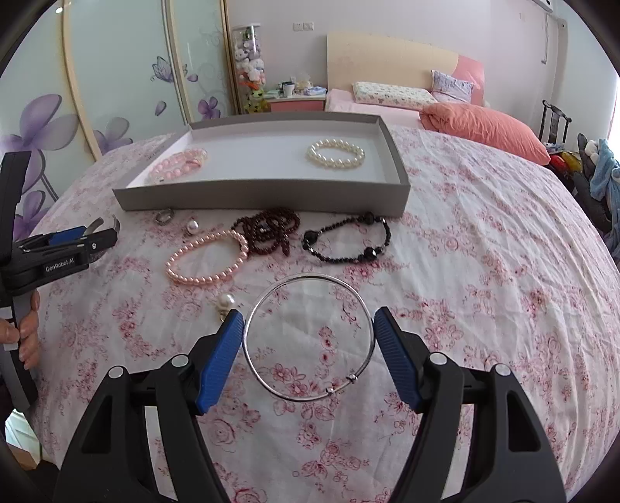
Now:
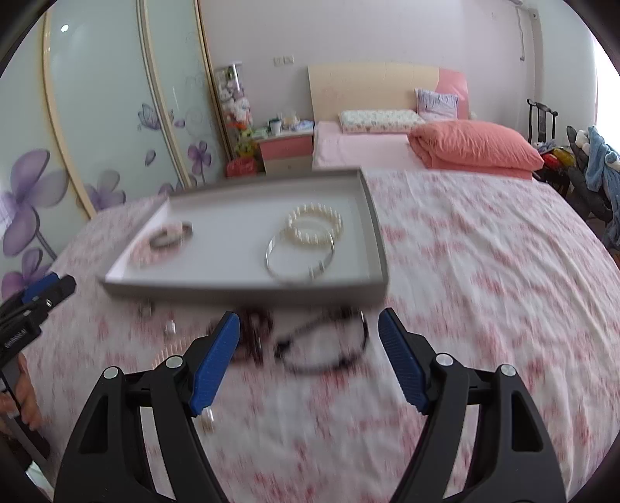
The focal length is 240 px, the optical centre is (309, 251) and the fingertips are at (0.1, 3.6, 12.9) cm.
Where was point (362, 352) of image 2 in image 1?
[385, 249]
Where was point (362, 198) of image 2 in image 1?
[381, 138]
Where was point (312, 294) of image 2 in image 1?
[341, 192]
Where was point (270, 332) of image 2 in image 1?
[297, 227]
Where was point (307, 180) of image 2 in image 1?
[328, 120]
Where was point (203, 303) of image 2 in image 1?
[227, 208]
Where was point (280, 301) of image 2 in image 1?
[306, 205]
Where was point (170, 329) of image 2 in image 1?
[191, 225]
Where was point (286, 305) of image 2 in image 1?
[311, 210]
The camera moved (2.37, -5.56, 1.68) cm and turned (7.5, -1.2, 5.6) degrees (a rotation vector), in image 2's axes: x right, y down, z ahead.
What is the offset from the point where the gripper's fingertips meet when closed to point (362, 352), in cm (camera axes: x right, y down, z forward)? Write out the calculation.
Match in image 1: (385, 249)
Lens distortion: too large to triangulate
Estimated depth ≈ 15.7 cm
Right of the camera ≈ 3.8 cm
Down from the camera ≈ 7.2 cm
Offset = (right, down, depth) - fingertips = (3.8, 7.2, 15.7) - (0.1, 3.6, 12.9) = (3.7, 3.6, 2.8) cm
Is that point where the fingertips would close? no
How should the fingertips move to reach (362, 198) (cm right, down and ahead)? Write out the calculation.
Match in image 1: (381, 138)
Lens distortion: too large to triangulate
Estimated depth ≈ 28.5 cm
Right of the camera ≈ 6.6 cm
Down from the camera ≈ -6.5 cm
Offset = (right, down, depth) - fingertips = (6.6, -6.5, 28.5) - (0.1, 3.6, 12.9) = (6.5, -10.1, 15.6) cm
Is that point where the fingertips would close? no
